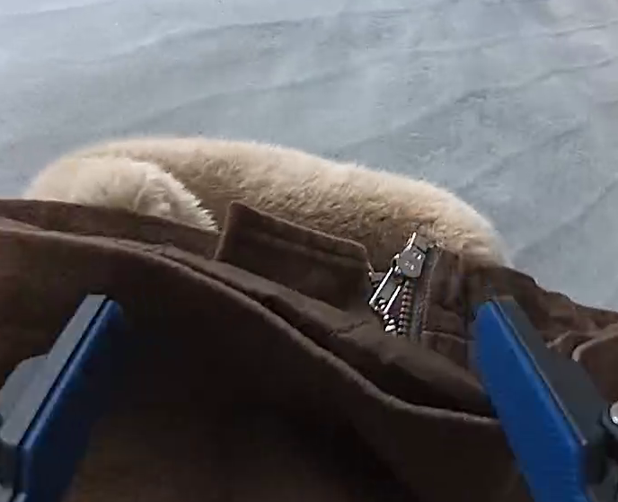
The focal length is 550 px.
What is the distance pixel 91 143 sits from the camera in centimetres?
23.5

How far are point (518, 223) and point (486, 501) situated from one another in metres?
0.176

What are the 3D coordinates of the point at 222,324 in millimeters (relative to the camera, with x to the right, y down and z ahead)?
(-23, 20, 148)

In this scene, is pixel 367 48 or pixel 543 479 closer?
pixel 543 479

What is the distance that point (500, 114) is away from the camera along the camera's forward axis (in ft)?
1.158

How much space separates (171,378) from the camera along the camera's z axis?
15.7 cm

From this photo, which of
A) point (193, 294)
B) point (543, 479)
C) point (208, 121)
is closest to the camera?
point (543, 479)

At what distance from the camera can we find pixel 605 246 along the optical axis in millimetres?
307

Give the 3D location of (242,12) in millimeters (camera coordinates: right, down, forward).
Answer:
(-43, -152, 332)

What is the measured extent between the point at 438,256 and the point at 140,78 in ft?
0.567

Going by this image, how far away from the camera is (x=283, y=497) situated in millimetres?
162

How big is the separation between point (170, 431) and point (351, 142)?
7.14 inches

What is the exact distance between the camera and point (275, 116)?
28.1 cm

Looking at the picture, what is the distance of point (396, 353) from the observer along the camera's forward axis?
160 mm

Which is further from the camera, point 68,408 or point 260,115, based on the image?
point 260,115

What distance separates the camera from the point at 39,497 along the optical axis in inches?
2.72

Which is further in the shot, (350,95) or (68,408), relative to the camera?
(350,95)

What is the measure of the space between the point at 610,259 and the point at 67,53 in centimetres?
33.2

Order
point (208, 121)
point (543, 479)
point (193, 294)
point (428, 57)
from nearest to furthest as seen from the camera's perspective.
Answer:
point (543, 479) < point (193, 294) < point (208, 121) < point (428, 57)

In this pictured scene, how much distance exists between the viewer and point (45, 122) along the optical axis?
23.4 cm

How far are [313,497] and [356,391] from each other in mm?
45

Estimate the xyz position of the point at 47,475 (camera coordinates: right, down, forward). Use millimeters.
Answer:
(-39, 35, 73)

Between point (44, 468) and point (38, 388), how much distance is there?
15 millimetres
